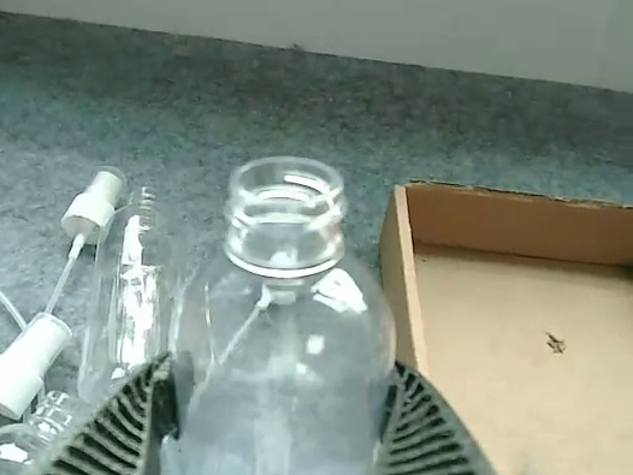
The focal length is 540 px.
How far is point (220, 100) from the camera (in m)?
0.379
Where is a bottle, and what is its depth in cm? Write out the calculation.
Pixel: (129, 322)
Endpoints: (94, 291), (170, 303)
Apparent size = sqrt((170 - 94)^2 + (303 - 291)^2) = 77 px
Actual size ≈ 3.8 cm
Distance from the camera = focal length * actual size / apparent size = 540 * 3.8 / 77 = 26.6 cm
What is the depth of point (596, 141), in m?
0.381
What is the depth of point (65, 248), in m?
0.283
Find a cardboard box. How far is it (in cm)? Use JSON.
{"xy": [508, 285], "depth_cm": 28.6}
